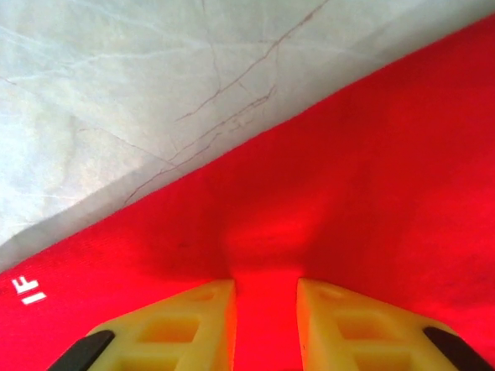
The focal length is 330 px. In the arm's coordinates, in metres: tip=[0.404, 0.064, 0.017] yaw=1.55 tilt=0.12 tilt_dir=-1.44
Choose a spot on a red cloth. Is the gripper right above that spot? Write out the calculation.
Red cloth: at (392, 194)
Spot straight below the gripper: (265, 295)
Gap right in the picture ≈ 0.029 m
Gap up in the picture ≈ 0.035 m
Picture right, in the arm's axes = (cos(yaw), sin(yaw)) = (cos(1.55), sin(1.55)) = (0.021, 1.000)
Picture up, in the arm's axes = (-sin(yaw), cos(yaw)) = (-1.000, 0.021)
Move = gap right * picture right + gap up * picture up = 0.029 * (0.021, 1.000) + 0.035 * (-1.000, 0.021) = (-0.034, 0.030) m
Goal = tip + move = (0.404, 0.064) + (-0.034, 0.030) = (0.370, 0.094) m
Length of the move = sqrt((-0.034)^2 + 0.030^2) = 0.045 m
Lined up (within 0.02 m)? 0.045 >= 0.02, so no
